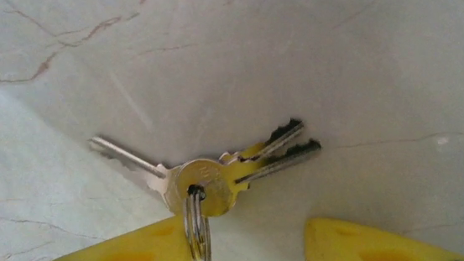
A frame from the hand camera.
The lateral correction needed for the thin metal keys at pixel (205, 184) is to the left.
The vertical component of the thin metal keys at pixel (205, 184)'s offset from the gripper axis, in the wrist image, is 1.6cm up.
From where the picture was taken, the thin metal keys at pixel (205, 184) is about 8.6cm away.
